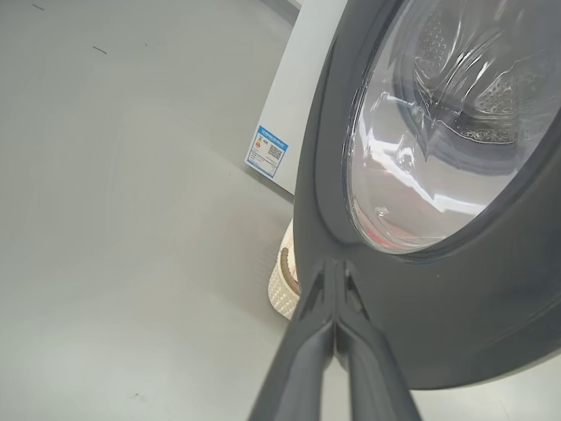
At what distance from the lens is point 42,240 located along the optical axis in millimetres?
448

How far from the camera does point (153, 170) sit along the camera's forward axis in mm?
556

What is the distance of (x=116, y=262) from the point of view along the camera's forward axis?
46.8 centimetres

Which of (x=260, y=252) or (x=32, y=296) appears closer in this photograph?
(x=32, y=296)

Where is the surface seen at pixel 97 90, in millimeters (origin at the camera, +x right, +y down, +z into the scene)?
(-282, -187, 582)

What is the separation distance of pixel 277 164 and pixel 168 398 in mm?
405

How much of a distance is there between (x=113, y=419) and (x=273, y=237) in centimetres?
33.0

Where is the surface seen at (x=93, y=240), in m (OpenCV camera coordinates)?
(-0.239, 0.040, 0.470)

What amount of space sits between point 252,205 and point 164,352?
27.5 cm

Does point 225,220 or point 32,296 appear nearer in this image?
point 32,296

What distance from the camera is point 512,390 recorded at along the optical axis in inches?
24.13

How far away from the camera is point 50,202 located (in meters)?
0.47

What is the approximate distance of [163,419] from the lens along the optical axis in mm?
397

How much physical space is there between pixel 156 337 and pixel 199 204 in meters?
0.21

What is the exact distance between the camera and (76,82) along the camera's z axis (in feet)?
1.88

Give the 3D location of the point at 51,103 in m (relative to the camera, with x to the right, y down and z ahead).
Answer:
(-0.325, -0.152, 0.539)

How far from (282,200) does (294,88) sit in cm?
20.4

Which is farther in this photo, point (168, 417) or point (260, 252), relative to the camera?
point (260, 252)

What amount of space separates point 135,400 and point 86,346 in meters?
0.08

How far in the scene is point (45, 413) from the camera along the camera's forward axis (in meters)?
0.36

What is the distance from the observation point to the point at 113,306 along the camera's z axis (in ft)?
1.45
